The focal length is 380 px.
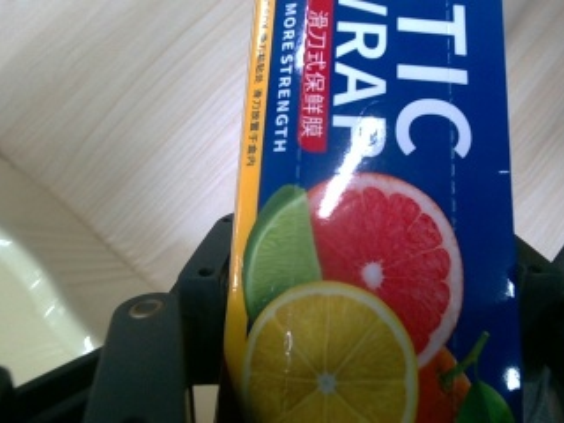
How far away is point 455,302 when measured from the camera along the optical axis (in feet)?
0.227

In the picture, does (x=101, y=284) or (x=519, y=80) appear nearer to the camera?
(x=101, y=284)

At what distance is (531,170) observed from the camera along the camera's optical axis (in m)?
0.317

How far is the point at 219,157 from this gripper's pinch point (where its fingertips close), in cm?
22.4

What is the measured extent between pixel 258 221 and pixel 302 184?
1.1 cm

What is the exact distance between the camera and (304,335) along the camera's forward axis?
0.228 feet

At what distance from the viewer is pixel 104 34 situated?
0.324 m

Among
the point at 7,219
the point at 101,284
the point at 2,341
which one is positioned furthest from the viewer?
the point at 2,341

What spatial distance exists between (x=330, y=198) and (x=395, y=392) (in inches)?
1.46

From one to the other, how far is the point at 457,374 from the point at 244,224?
1.91 inches

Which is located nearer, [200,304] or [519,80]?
[200,304]

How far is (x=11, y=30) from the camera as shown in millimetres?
323

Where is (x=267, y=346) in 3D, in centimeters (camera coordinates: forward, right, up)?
(7.0, -0.3, -2.5)

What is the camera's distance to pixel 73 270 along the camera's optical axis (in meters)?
0.201

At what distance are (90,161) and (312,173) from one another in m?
0.291

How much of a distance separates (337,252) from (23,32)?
1.194 ft

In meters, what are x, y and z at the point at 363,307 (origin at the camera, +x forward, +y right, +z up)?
(0.069, 0.015, -0.018)

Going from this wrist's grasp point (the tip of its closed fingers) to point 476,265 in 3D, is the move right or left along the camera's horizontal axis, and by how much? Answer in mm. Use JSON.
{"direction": "right", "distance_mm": 18}

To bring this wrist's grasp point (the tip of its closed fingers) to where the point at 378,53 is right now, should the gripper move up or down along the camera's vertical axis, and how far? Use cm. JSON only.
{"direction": "up", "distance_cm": 4.1}

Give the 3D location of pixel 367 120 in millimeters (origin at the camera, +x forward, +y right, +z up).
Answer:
(77, 18, 19)

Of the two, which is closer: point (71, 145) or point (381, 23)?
point (381, 23)

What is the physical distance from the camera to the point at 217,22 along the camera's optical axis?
12.82 inches

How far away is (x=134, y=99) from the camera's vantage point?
1.054ft

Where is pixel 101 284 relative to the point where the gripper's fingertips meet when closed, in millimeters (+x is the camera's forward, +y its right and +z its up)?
(109, -119, -33)

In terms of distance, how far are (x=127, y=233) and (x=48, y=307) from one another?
0.153 meters

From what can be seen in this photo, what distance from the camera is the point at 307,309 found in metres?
0.070

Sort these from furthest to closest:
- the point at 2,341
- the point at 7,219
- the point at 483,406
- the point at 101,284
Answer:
the point at 2,341 > the point at 101,284 > the point at 7,219 > the point at 483,406
